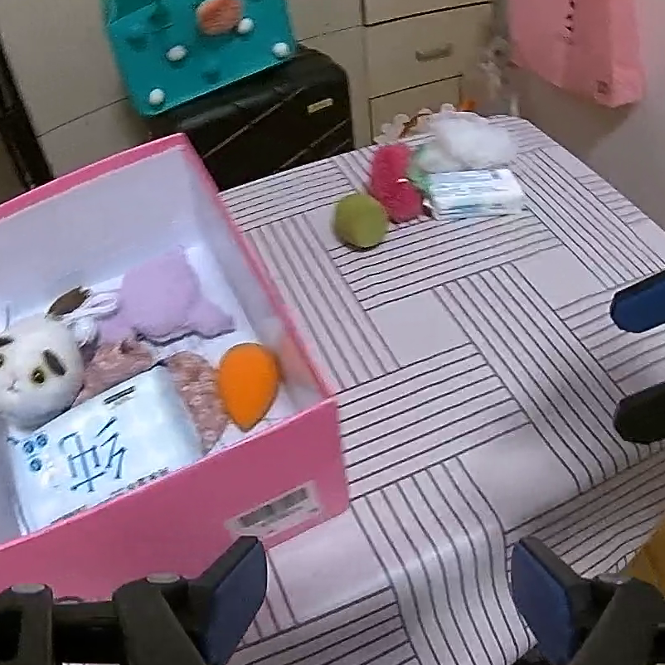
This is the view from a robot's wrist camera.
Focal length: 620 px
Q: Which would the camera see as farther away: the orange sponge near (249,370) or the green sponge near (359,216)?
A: The green sponge.
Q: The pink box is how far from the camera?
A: Approximately 42.8 cm.
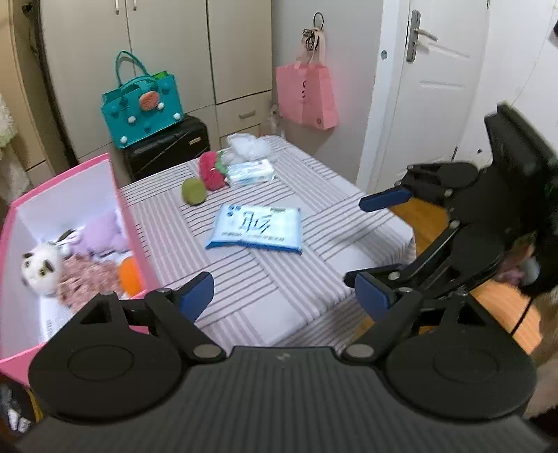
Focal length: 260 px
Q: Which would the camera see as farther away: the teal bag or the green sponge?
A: The teal bag.
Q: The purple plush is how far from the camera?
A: Approximately 31.1 cm.
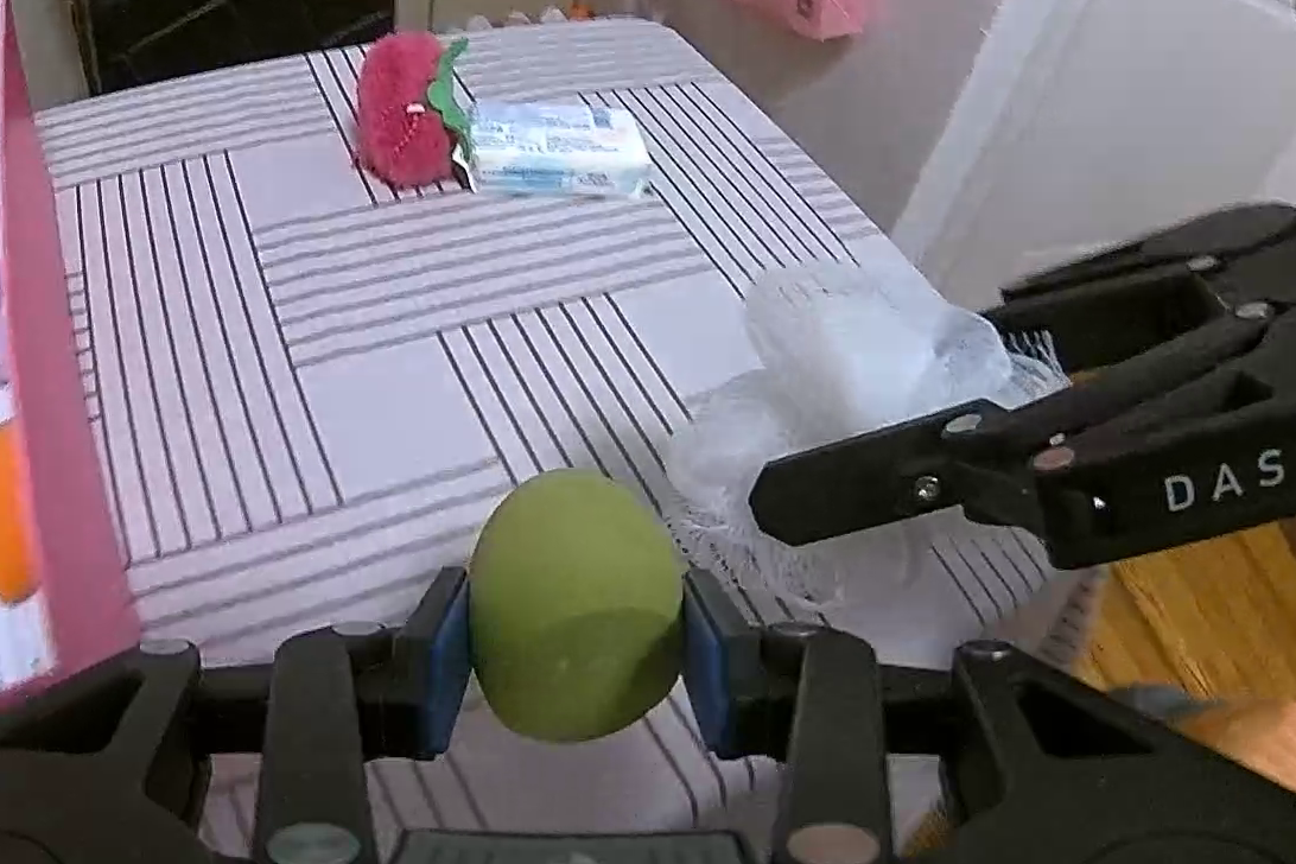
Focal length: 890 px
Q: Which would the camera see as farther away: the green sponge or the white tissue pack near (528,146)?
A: The white tissue pack.
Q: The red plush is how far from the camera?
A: Approximately 35.3 cm.
